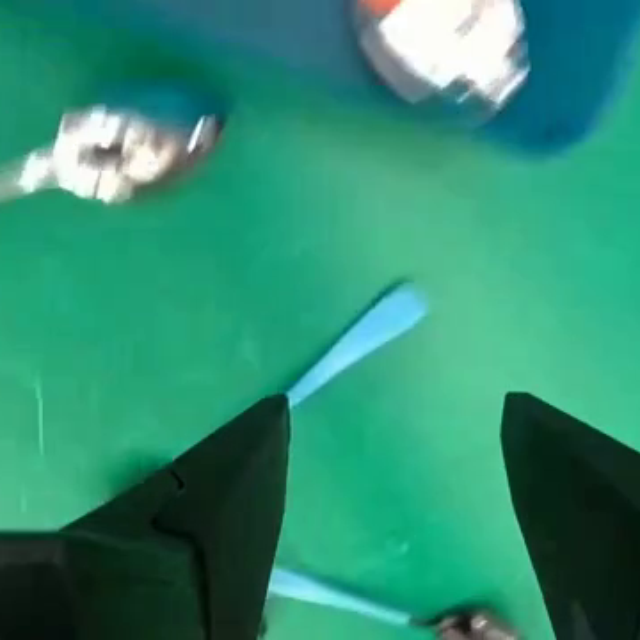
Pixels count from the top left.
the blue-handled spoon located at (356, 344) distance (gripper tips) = 138 mm
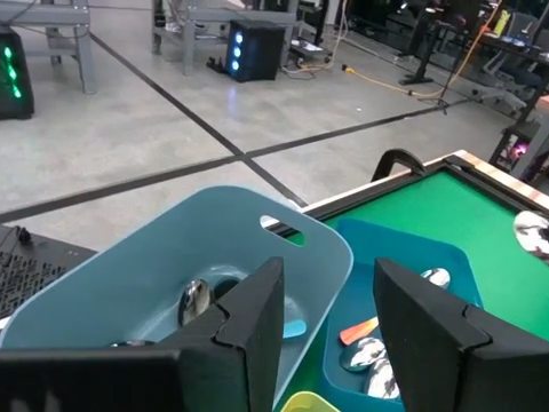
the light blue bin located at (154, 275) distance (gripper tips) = 310 mm
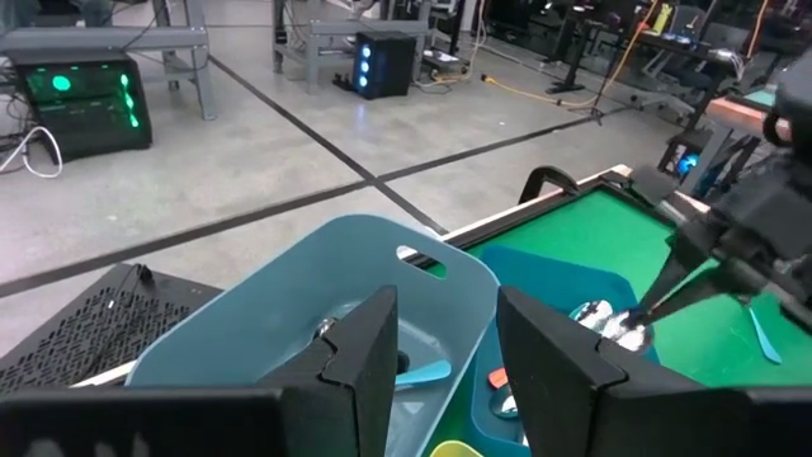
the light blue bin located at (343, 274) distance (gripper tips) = 334 mm
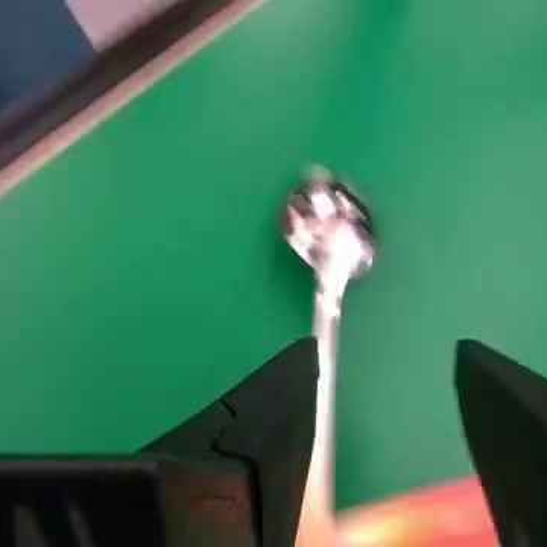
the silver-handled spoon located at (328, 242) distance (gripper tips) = 64 mm
